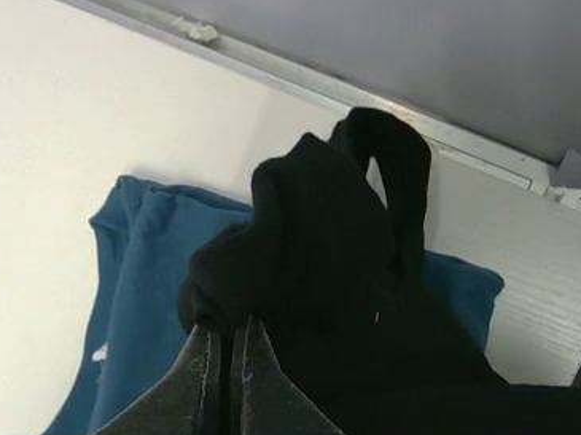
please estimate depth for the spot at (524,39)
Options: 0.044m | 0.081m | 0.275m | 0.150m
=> 0.275m
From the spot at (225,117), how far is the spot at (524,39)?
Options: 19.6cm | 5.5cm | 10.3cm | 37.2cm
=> 19.6cm
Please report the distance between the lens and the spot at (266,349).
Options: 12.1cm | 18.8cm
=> 12.1cm
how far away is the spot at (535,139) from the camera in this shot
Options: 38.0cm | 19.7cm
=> 38.0cm
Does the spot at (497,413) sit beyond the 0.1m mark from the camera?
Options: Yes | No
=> Yes
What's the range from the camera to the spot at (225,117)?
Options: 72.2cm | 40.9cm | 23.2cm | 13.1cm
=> 40.9cm
